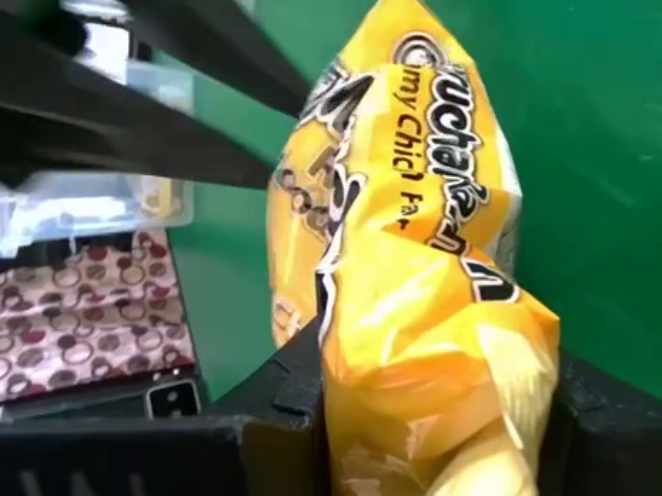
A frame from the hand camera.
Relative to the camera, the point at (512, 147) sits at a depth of 14cm.
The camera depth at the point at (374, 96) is 10cm.
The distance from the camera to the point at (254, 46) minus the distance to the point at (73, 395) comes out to -223cm.
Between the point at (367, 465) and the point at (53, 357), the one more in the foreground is the point at (367, 465).
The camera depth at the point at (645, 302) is 10cm.
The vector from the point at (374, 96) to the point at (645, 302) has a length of 8cm.
